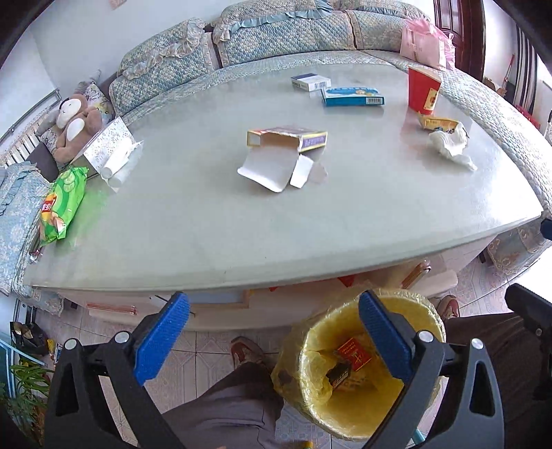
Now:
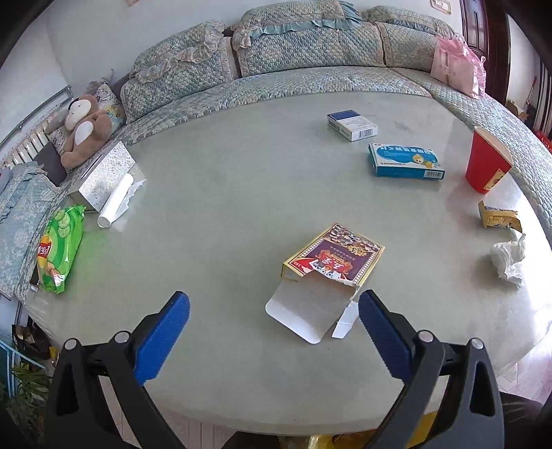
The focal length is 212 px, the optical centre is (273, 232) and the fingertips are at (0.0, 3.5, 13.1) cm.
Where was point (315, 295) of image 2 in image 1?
[274, 156]
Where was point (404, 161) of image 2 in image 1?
[348, 93]
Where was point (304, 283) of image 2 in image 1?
[265, 148]
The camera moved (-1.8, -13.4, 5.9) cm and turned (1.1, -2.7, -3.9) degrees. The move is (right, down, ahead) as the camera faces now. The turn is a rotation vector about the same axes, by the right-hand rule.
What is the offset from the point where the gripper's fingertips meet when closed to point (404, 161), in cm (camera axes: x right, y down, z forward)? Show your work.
Match in image 1: (348, 93)
Lens distortion: too large to triangulate
Estimated depth ≈ 24.6 cm
Right of the camera ≈ 18.6 cm
Down from the camera ≈ -10.1 cm
Offset = (right, down, depth) - fingertips = (18.6, -10.1, 24.6) - (0.0, 3.5, 13.1) = (18.6, -13.6, 11.5) cm
Between the fingers? no
